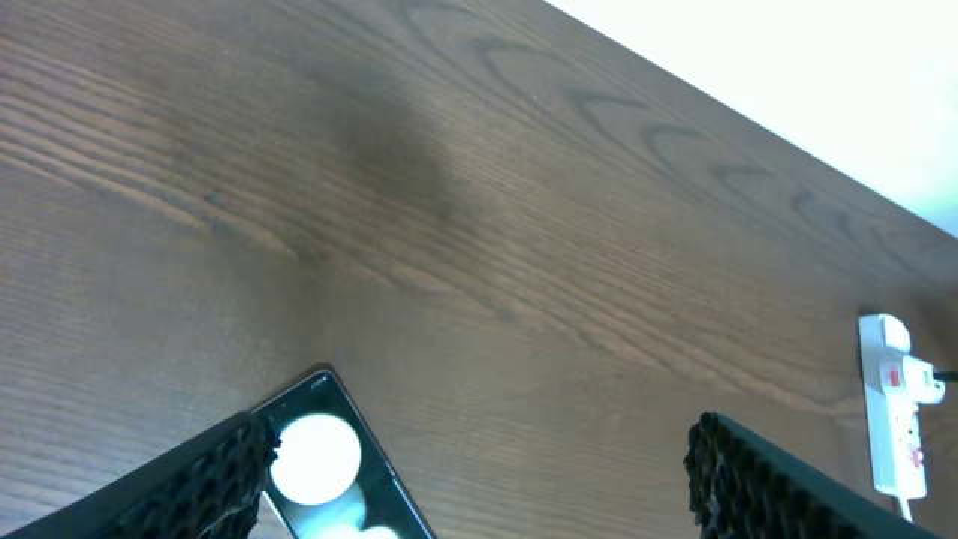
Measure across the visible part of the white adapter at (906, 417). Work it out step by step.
Actual size ≈ 20.0 cm
Endpoints: (897, 320), (915, 497)
Size in pixels = √((915 - 897)² + (497 - 320)²) = 178 px
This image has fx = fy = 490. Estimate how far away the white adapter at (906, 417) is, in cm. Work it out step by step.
Distance = focal length × actual size / size in pixels = 490 × 20.0 / 178 = 55.1 cm
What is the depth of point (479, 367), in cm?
38.5
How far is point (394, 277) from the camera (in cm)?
37.4
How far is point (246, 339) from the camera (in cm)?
32.1
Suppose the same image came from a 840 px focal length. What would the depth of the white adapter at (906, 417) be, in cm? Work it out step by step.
Distance = focal length × actual size / size in pixels = 840 × 20.0 / 178 = 94.4 cm
